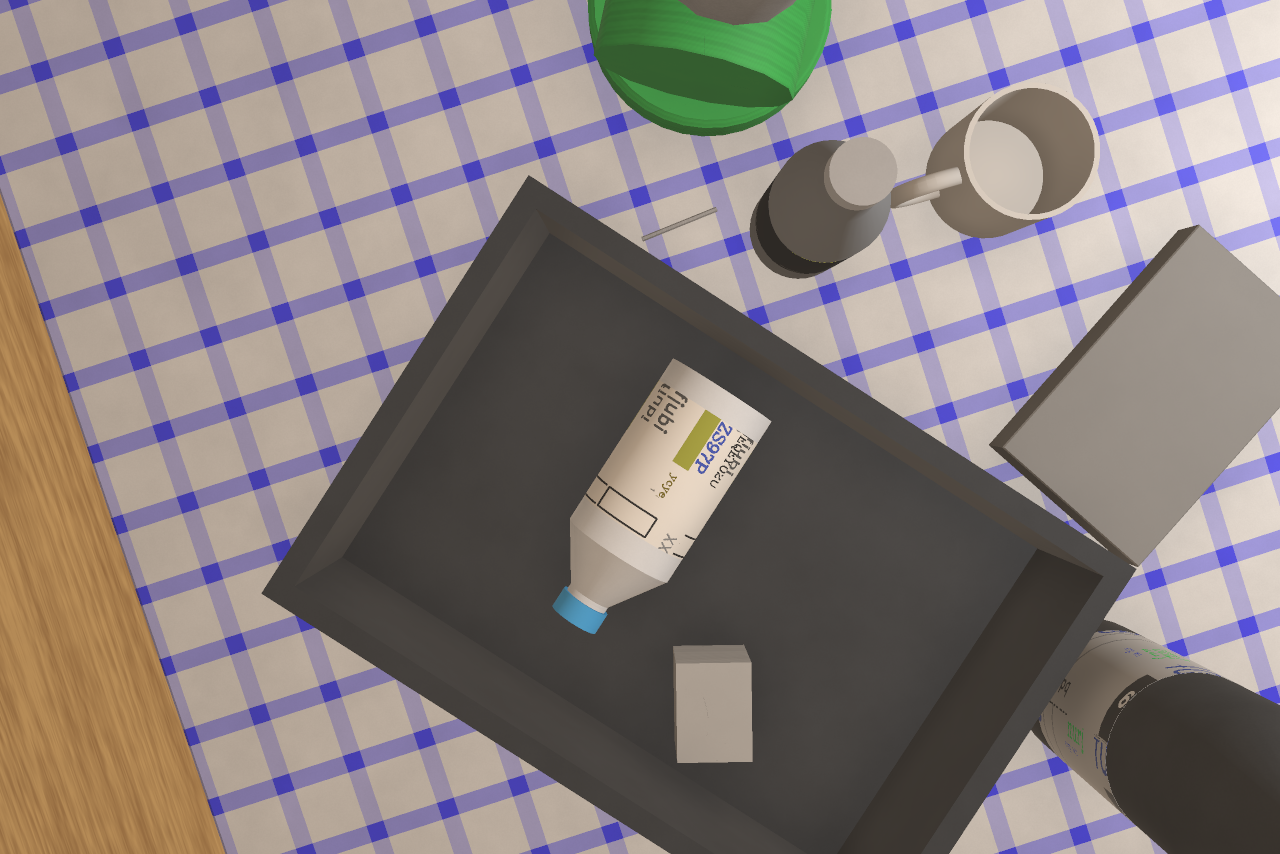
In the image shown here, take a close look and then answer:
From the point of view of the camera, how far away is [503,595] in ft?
2.72

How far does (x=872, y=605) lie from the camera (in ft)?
2.73

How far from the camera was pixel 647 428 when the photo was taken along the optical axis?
2.526 ft

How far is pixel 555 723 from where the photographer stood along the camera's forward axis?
0.77m

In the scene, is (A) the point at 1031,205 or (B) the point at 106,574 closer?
(A) the point at 1031,205

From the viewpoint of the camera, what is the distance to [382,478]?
2.569 ft

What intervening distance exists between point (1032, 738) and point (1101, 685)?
131 millimetres

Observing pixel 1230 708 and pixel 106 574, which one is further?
pixel 106 574

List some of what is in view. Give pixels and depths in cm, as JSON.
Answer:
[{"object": "bottle", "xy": [824, 206], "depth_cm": 63.6}]

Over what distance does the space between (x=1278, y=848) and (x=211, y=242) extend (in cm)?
65.3

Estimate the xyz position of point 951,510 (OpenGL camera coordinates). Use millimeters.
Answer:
(191, -51, -830)

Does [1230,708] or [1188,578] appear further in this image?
[1188,578]

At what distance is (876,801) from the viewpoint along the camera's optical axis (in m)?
0.83

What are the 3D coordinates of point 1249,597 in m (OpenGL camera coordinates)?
(0.375, -0.105, -0.836)

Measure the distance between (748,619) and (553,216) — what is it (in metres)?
0.28

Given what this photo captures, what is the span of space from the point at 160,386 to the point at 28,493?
967 millimetres

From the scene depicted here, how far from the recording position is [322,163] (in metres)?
0.82

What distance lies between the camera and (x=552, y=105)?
2.700 feet
